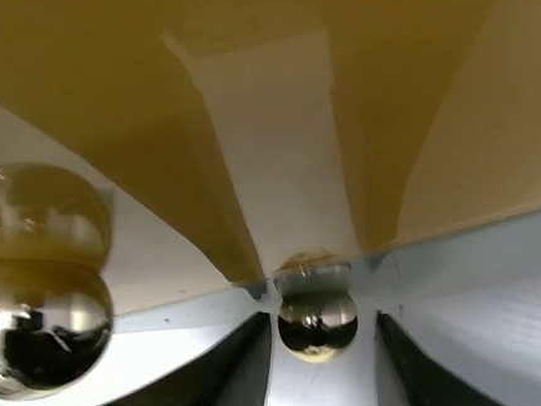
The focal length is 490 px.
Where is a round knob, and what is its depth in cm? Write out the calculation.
Location: (28, 323)
Edges: (28, 260), (28, 397)
Size in the image = 397 - 260 = 137 px
Physical size ~ 2.4 cm
Depth = focal length * physical size / size in the image = 490 * 2.4 / 137 = 8.6 cm
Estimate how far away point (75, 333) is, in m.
0.09
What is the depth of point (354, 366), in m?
0.20
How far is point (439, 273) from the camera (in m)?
0.18
